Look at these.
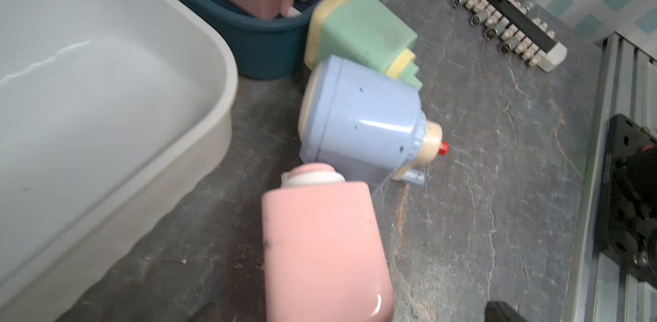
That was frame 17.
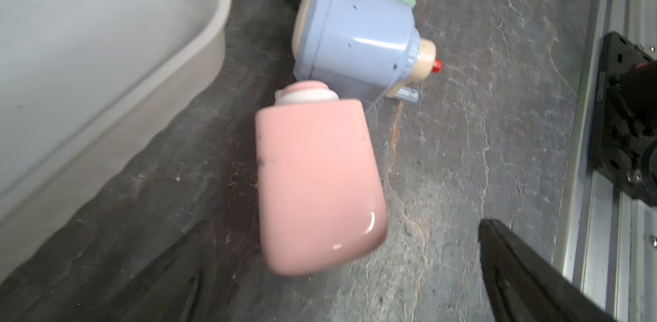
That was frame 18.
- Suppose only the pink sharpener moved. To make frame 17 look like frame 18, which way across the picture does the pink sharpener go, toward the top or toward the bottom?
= toward the top
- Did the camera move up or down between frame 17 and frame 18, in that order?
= down
